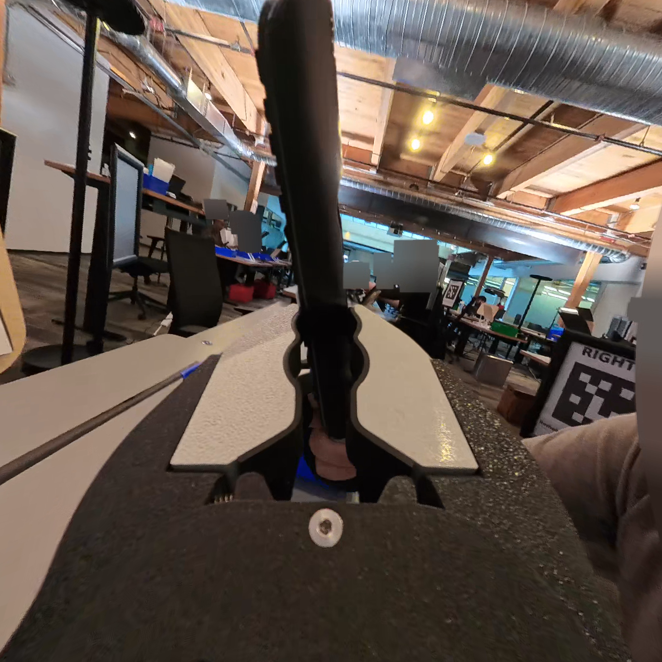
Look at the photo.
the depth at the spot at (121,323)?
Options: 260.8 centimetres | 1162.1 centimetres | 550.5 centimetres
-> 260.8 centimetres
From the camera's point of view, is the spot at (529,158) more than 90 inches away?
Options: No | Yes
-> Yes
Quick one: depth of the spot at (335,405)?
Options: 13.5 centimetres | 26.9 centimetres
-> 13.5 centimetres
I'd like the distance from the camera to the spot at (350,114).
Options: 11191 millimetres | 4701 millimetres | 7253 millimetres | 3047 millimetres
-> 4701 millimetres
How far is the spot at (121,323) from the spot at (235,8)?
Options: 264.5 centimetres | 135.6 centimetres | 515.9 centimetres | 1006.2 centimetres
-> 264.5 centimetres
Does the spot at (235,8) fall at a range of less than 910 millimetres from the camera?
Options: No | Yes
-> No
